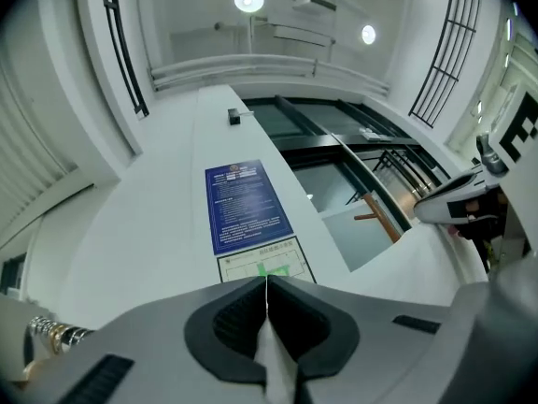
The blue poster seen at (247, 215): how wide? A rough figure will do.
Approximately 29cm.
